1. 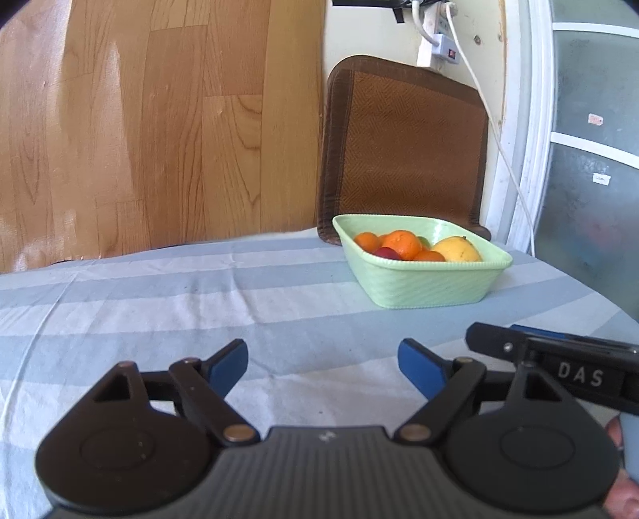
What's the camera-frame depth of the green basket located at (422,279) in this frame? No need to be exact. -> approx. 0.25 m
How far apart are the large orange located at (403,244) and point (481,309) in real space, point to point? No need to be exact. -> approx. 0.11 m
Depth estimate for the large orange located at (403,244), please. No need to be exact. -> approx. 0.27 m
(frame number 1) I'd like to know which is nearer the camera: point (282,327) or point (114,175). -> point (282,327)
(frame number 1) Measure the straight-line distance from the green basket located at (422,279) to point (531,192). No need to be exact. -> approx. 0.48 m
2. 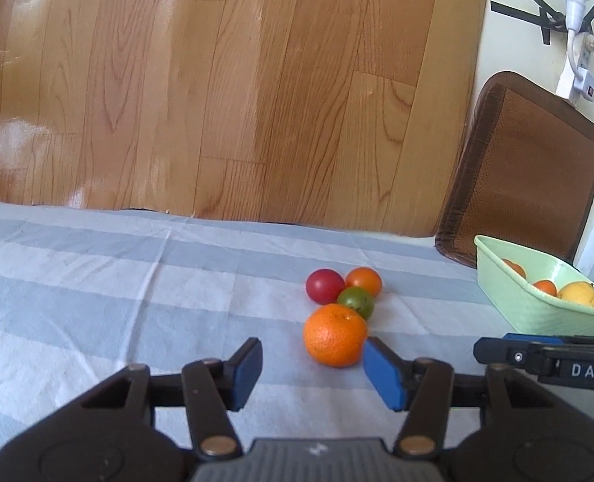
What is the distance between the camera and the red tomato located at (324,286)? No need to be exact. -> approx. 0.25 m
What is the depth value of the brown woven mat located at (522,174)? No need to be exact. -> approx. 0.45 m
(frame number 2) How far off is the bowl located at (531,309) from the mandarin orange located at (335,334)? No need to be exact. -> approx. 0.20 m
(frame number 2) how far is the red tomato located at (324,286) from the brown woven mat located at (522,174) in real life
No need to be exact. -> approx. 0.42 m
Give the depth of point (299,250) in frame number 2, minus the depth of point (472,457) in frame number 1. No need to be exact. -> 0.32 m
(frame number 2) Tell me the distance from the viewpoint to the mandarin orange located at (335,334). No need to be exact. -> approx. 0.19 m
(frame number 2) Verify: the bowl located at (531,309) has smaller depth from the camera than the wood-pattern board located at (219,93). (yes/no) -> yes
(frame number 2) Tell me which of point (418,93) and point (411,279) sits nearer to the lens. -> point (411,279)
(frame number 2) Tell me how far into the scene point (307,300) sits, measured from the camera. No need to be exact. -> approx. 0.27 m
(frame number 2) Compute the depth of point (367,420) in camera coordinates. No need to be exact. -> approx. 0.16 m
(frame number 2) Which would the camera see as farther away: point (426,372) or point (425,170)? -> point (425,170)
